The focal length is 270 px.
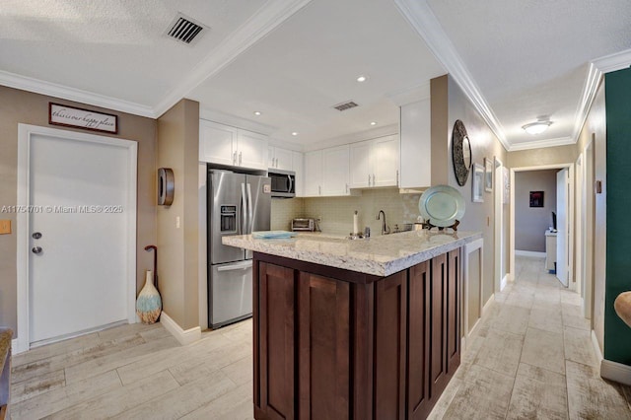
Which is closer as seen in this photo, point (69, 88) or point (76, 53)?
point (76, 53)

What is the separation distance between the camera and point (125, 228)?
10.4 feet

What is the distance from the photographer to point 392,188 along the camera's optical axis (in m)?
4.00

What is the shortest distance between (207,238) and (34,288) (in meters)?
1.65

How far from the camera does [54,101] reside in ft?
8.80

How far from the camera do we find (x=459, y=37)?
6.28 feet

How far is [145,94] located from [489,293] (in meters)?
4.87

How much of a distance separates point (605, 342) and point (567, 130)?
324 cm

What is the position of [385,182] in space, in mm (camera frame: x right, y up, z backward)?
(947, 369, -3693)

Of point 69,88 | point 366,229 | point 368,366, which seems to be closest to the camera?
point 368,366

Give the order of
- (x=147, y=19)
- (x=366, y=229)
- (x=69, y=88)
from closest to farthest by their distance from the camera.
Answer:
(x=147, y=19)
(x=69, y=88)
(x=366, y=229)

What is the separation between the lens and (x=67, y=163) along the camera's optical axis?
282 centimetres

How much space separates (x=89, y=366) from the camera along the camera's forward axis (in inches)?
90.2

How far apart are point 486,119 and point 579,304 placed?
2945 millimetres

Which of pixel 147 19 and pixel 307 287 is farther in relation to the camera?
pixel 147 19

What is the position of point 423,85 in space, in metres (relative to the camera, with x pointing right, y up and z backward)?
(0.92, 1.06, -2.31)

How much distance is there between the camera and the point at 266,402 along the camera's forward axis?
1509mm

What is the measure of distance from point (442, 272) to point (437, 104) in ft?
4.60

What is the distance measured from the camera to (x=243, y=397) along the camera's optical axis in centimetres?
192

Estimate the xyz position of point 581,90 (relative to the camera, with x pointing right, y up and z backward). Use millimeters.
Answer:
(2692, 1214, -2746)

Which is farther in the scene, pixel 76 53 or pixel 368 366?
pixel 76 53

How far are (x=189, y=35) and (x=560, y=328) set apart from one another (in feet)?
15.0

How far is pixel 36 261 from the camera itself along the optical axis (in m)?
2.66
